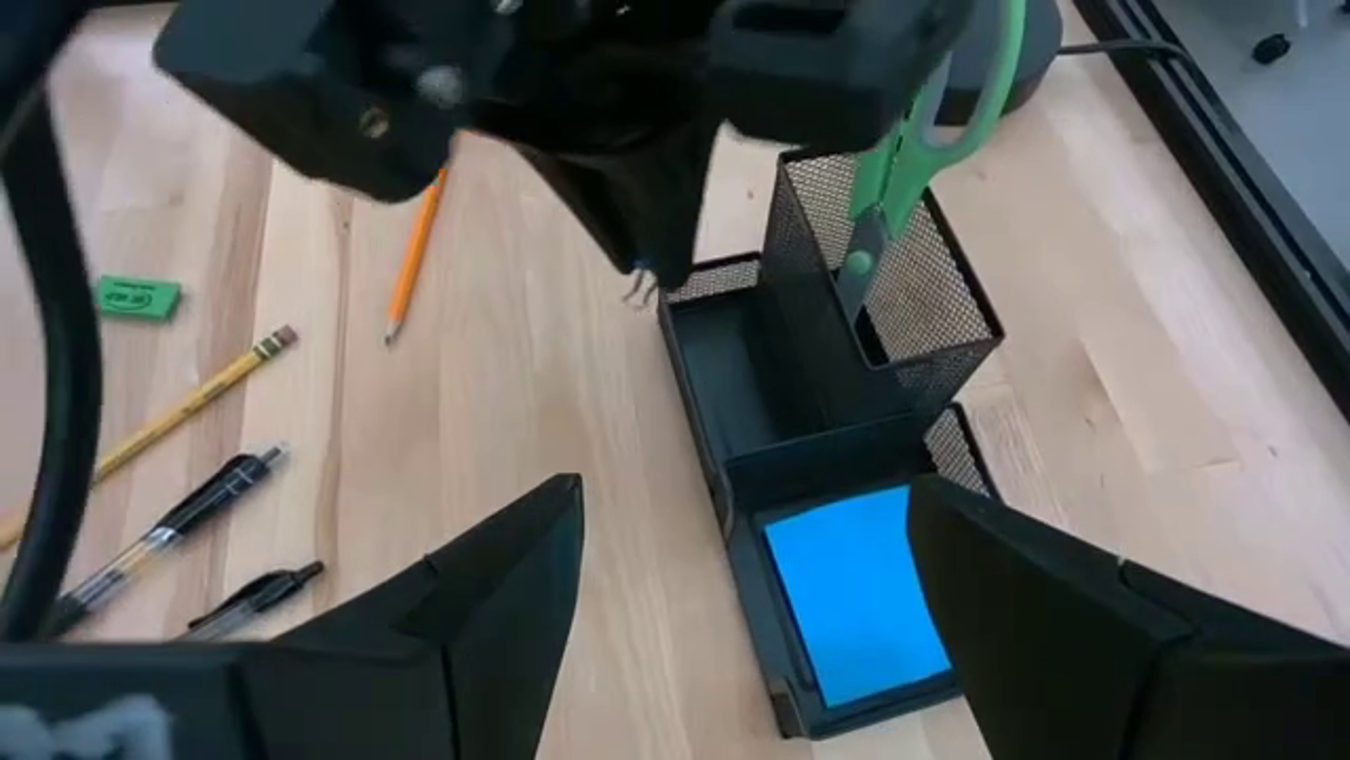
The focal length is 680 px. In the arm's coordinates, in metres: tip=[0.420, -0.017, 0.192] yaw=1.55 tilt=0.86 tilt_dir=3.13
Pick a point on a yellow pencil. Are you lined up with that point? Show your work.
Yellow pencil: pixel (268, 347)
Going straight down, the gripper lands at: (706, 655)
Offset right in the image ≈ -0.216 m
Offset up in the image ≈ 0.141 m
Image right, in the arm's axes = (cos(yaw), sin(yaw)) = (cos(1.55), sin(1.55)) = (0.021, 1.000)
Image up, in the arm's axes = (-sin(yaw), cos(yaw)) = (-1.000, 0.021)
Move = offset right × image right + offset up × image up = -0.216 × (0.021, 1.000) + 0.141 × (-1.000, 0.021) = (-0.146, -0.213) m
Goal = tip + move = (0.420, -0.017) + (-0.146, -0.213) = (0.274, -0.230) m
Length of the move = √((-0.146)² + (-0.213)²) = 0.258 m
Lined up (within 0.02 m)? 0.258 ≥ 0.02, so no
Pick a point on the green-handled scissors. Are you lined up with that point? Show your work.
Green-handled scissors: pixel (908, 159)
Going straight down, the gripper lands at: (706, 655)
Offset right in the image ≈ 0.076 m
Offset up in the image ≈ 0.163 m
Image right, in the arm's axes = (cos(yaw), sin(yaw)) = (cos(1.55), sin(1.55)) = (0.021, 1.000)
Image up, in the arm's axes = (-sin(yaw), cos(yaw)) = (-1.000, 0.021)
Move = offset right × image right + offset up × image up = 0.076 × (0.021, 1.000) + 0.163 × (-1.000, 0.021) = (-0.161, 0.079) m
Goal = tip + move = (0.420, -0.017) + (-0.161, 0.079) = (0.259, 0.062) m
Length of the move = √((-0.161)² + 0.079²) = 0.179 m
Lined up (within 0.02 m)? 0.179 ≥ 0.02, so no
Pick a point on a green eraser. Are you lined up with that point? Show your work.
Green eraser: pixel (142, 298)
Going straight down, the gripper lands at: (706, 655)
Offset right in the image ≈ -0.287 m
Offset up in the image ≈ 0.166 m
Image right, in the arm's axes = (cos(yaw), sin(yaw)) = (cos(1.55), sin(1.55)) = (0.021, 1.000)
Image up, in the arm's axes = (-sin(yaw), cos(yaw)) = (-1.000, 0.021)
Move = offset right × image right + offset up × image up = -0.287 × (0.021, 1.000) + 0.166 × (-1.000, 0.021) = (-0.172, -0.284) m
Goal = tip + move = (0.420, -0.017) + (-0.172, -0.284) = (0.248, -0.301) m
Length of the move = √((-0.172)² + (-0.284)²) = 0.332 m
Lined up (within 0.02 m)? 0.332 ≥ 0.02, so no
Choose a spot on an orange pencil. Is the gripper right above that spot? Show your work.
Orange pencil: pixel (418, 239)
Going straight down, the gripper lands at: (706, 655)
Offset right in the image ≈ -0.152 m
Offset up in the image ≈ 0.207 m
Image right, in the arm's axes = (cos(yaw), sin(yaw)) = (cos(1.55), sin(1.55)) = (0.021, 1.000)
Image up, in the arm's axes = (-sin(yaw), cos(yaw)) = (-1.000, 0.021)
Move = offset right × image right + offset up × image up = -0.152 × (0.021, 1.000) + 0.207 × (-1.000, 0.021) = (-0.210, -0.148) m
Goal = tip + move = (0.420, -0.017) + (-0.210, -0.148) = (0.210, -0.165) m
Length of the move = √((-0.210)² + (-0.148)²) = 0.257 m
Lined up (within 0.02 m)? 0.257 ≥ 0.02, so no
